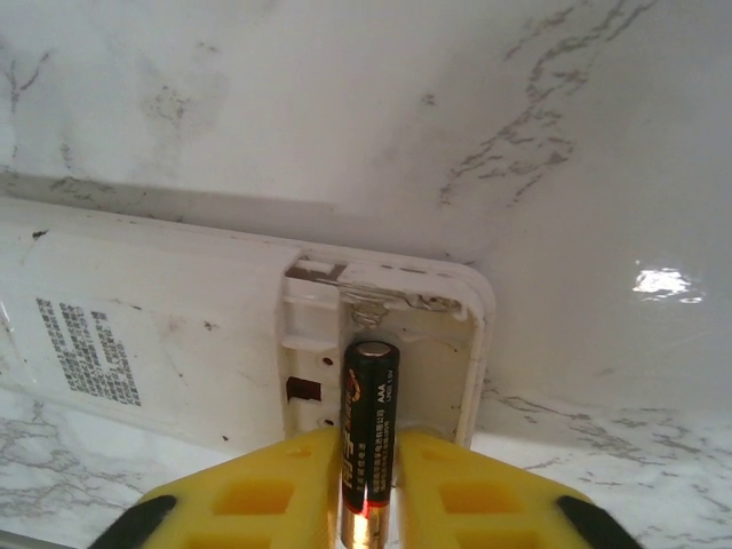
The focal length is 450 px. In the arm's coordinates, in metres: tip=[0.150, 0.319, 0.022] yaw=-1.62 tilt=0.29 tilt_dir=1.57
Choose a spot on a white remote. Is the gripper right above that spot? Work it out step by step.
White remote: pixel (173, 332)
Going straight down, the gripper lands at: (368, 452)
Offset right in the picture ≈ -0.037 m
Offset up in the picture ≈ 0.026 m
Picture right, in the arm's axes = (cos(yaw), sin(yaw)) = (cos(-1.62), sin(-1.62)) = (-0.049, -0.999)
Picture up, in the arm's axes = (-sin(yaw), cos(yaw)) = (0.999, -0.049)
Move = offset right × picture right + offset up × picture up = -0.037 × (-0.049, -0.999) + 0.026 × (0.999, -0.049) = (0.028, 0.036) m
Target = tip + move = (0.150, 0.319) + (0.028, 0.036) = (0.178, 0.355) m
Length of the move = √(0.028² + 0.036²) = 0.046 m
Lined up (within 0.02 m)? 0.046 ≥ 0.02, so no
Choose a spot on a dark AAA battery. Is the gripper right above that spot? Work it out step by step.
Dark AAA battery: pixel (368, 400)
Going straight down, the gripper lands at: (368, 452)
Offset right in the picture ≈ 0.001 m
Offset up in the picture ≈ 0.018 m
Picture right, in the arm's axes = (cos(yaw), sin(yaw)) = (cos(-1.62), sin(-1.62)) = (-0.049, -0.999)
Picture up, in the arm's axes = (-sin(yaw), cos(yaw)) = (0.999, -0.049)
Move = offset right × picture right + offset up × picture up = 0.001 × (-0.049, -0.999) + 0.018 × (0.999, -0.049) = (0.018, -0.002) m
Target = tip + move = (0.150, 0.319) + (0.018, -0.002) = (0.168, 0.317) m
Length of the move = √(0.018² + (-0.002)²) = 0.018 m
Lined up (within 0.02 m)? 0.018 < 0.02, so yes
